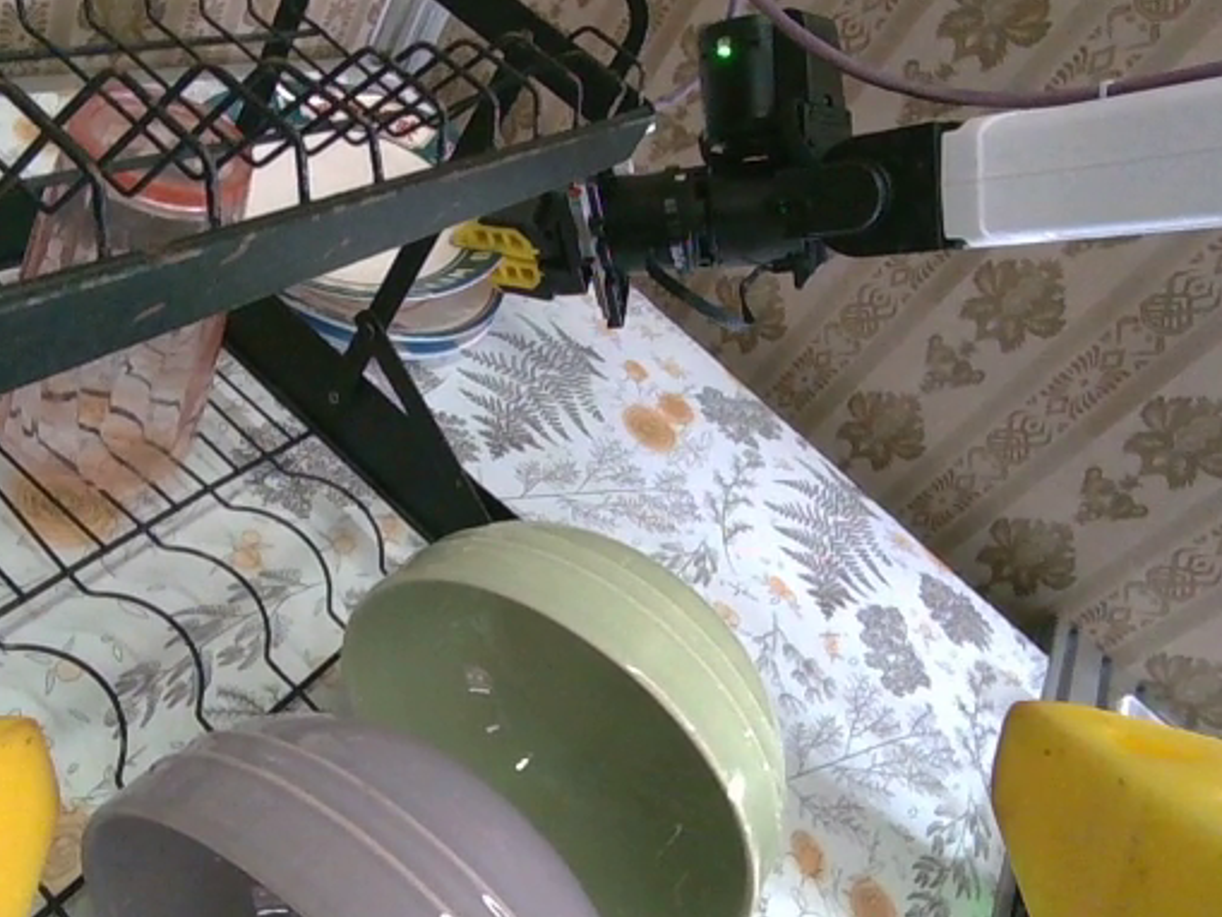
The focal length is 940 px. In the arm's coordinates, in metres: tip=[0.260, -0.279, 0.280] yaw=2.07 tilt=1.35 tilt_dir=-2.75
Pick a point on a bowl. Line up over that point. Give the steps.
Bowl: at (661, 826)
Where the gripper would land: below the image
Offset right in the image ~ 0.137 m
Offset up in the image ~ 0.096 m
Image right, in the arm's axes = (cos(yaw), sin(yaw)) = (cos(2.07), sin(2.07)) = (-0.479, 0.878)
Image up, in the arm's axes = (-sin(yaw), cos(yaw)) = (-0.878, -0.479)
Move = offset right * image right + offset up * image up = 0.137 * (-0.479, 0.878) + 0.096 * (-0.878, -0.479) = (-0.150, 0.074) m
Goal = tip + move = (0.260, -0.279) + (-0.150, 0.074) = (0.110, -0.205) m
Distance to move = sqrt((-0.150)**2 + 0.074**2) = 0.167 m
Lined up before moving (within 0.02 m)? 0.167 >= 0.02, so no
